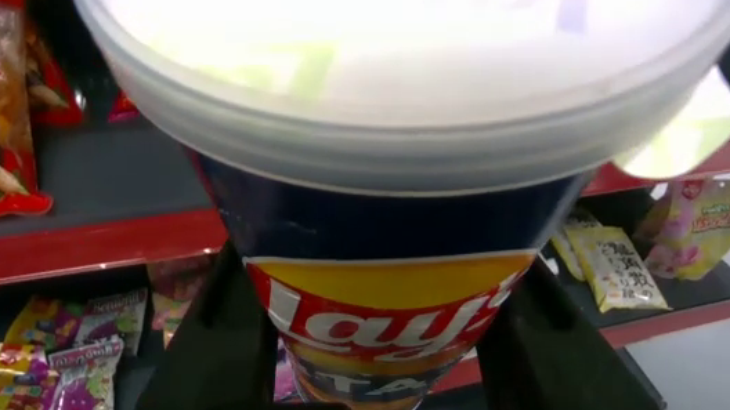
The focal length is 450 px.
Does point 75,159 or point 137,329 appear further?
point 137,329

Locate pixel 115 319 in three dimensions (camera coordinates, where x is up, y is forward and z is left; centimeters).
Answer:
(-19.4, 72.8, 42.0)

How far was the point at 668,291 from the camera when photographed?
87.2cm

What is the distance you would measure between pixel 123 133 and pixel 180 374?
0.45 meters

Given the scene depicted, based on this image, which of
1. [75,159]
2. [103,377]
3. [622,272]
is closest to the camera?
[75,159]

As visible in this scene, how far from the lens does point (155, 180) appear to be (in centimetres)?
38.4

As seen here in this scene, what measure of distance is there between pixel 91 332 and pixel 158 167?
1.537 feet

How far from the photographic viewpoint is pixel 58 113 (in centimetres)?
45.3

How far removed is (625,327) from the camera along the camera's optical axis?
2.670ft

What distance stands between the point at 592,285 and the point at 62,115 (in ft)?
2.88

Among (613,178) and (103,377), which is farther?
(103,377)

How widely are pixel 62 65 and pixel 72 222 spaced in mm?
242

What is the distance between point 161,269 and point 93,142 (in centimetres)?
41.8

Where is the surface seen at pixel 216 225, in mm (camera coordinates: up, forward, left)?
(-17, 362, 122)

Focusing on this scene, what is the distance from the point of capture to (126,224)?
1.135 feet

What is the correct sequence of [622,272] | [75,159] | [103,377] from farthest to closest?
1. [622,272]
2. [103,377]
3. [75,159]

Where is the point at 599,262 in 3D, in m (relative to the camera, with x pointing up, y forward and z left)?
(-0.110, 0.878, -0.443)

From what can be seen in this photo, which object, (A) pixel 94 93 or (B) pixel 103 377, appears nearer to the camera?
(A) pixel 94 93

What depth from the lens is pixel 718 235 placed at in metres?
0.85

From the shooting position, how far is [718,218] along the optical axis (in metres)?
0.83

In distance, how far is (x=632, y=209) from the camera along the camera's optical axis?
96.0 centimetres

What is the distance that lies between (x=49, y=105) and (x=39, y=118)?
0.056ft

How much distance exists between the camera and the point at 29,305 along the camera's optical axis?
73.1 centimetres
